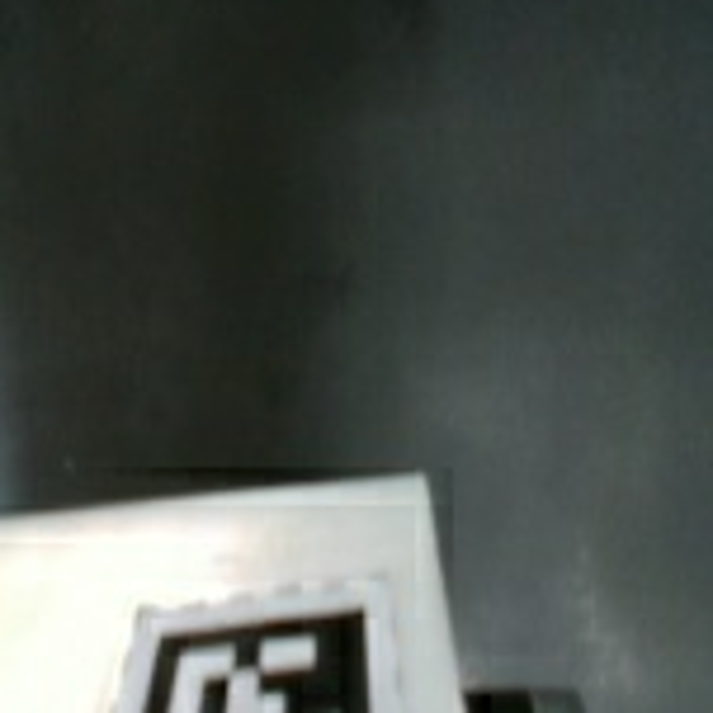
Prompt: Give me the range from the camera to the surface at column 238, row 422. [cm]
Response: It's 13.4 cm away.

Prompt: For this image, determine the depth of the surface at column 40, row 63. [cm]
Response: Roughly 12.1 cm.

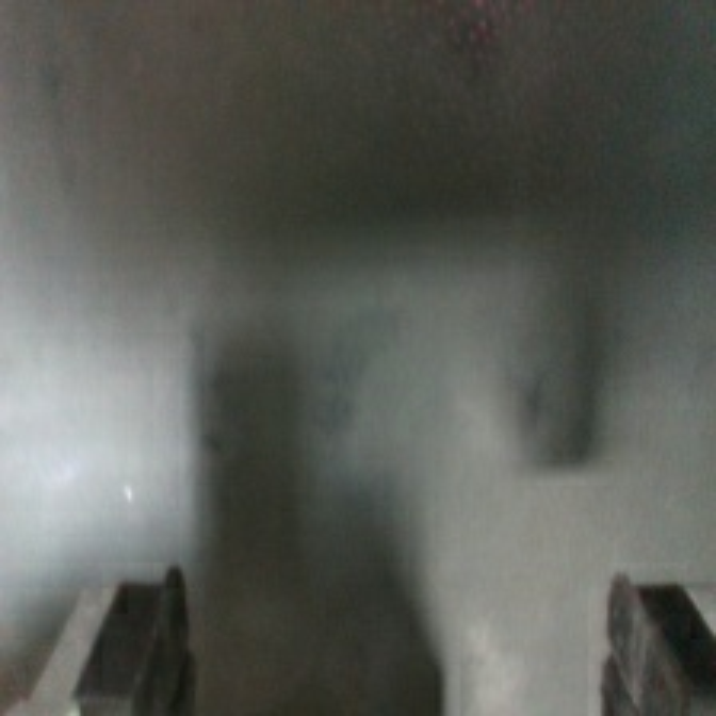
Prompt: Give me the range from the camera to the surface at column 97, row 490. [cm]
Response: It's 9.5 cm away.

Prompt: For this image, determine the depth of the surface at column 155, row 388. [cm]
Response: Roughly 9.1 cm.

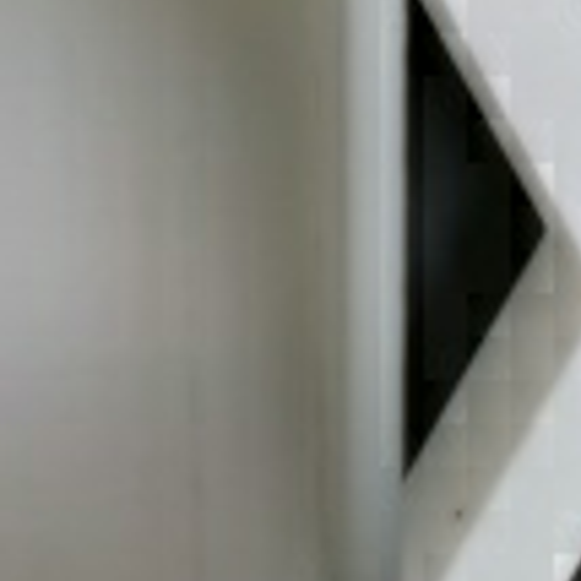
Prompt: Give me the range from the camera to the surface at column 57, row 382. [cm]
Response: It's 10.1 cm away.

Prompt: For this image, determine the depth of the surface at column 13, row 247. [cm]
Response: Roughly 10.0 cm.

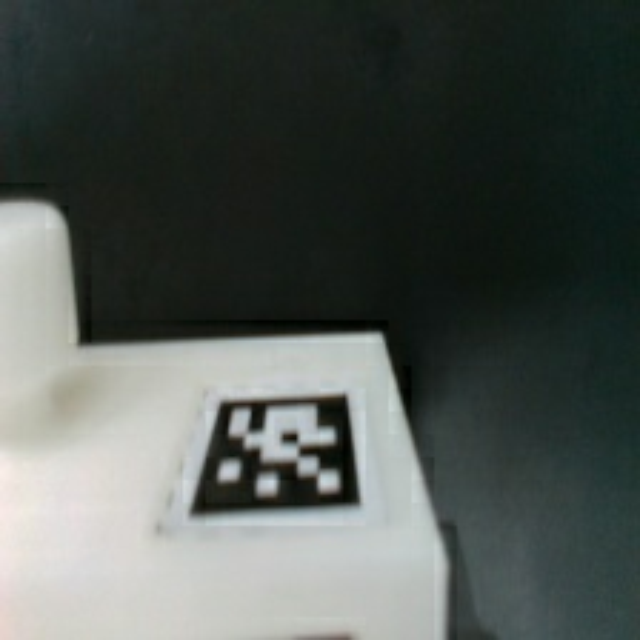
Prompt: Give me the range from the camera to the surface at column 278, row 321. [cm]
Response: It's 9.1 cm away.

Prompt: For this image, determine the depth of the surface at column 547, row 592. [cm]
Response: Roughly 10.1 cm.

